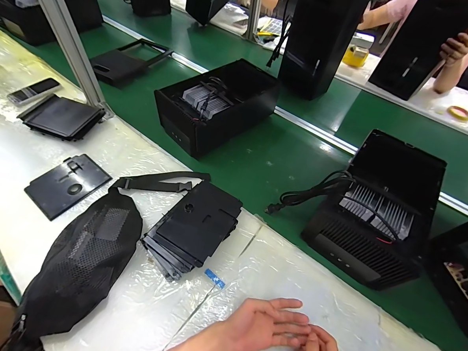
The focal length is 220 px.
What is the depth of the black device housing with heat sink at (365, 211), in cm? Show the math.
Opposite edges: (429, 153), (347, 274)
Actual size ~ 35.2 cm
Size in pixels = sqrt((429 - 347)**2 + (274 - 153)**2) = 146 px
Depth = focal length * actual size / size in pixels = 220 * 35.2 / 146 = 53.0 cm
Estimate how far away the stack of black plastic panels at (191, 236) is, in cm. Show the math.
Opposite edges: (161, 272), (237, 198)
Actual size ~ 23.8 cm
Size in pixels = sqrt((237 - 161)**2 + (272 - 198)**2) = 106 px
Depth = focal length * actual size / size in pixels = 220 * 23.8 / 106 = 49.4 cm
